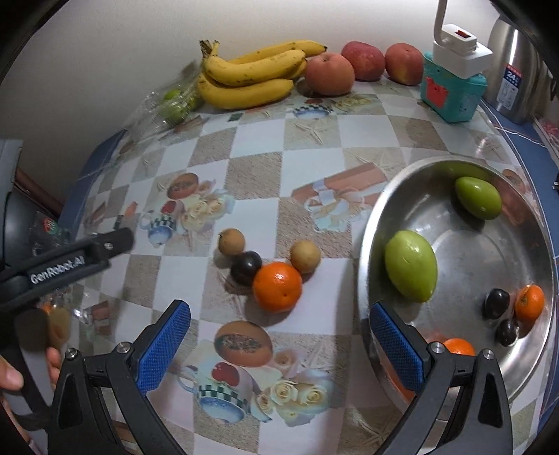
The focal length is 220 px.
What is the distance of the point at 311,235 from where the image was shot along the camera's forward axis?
0.600ft

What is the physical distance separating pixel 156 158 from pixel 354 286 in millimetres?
342

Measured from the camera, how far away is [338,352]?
0.141 meters

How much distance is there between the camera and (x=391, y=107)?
0.218m

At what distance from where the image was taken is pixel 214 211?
0.218 meters

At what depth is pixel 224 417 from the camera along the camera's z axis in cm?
13.6

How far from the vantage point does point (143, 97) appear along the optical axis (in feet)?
1.214

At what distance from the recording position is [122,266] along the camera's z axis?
0.230 meters

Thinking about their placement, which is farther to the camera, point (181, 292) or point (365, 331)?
point (181, 292)

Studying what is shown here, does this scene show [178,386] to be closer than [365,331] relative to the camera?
No

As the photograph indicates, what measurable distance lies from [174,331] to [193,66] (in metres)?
0.492

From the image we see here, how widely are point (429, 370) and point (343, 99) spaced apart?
309 mm

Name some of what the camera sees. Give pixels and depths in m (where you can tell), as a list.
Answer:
- steel bowl (370, 224): 0.140 m
- teal box (454, 91)
- dark plum (245, 268): 0.162 m
- steel kettle (513, 77)

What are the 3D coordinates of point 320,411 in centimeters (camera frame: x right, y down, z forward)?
(3.3, 13.2, 12.5)

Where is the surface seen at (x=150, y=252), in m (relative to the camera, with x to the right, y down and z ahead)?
(-0.154, 0.014, 0.224)

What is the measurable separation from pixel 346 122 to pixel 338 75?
0.243ft

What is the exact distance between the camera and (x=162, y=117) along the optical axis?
0.306 m
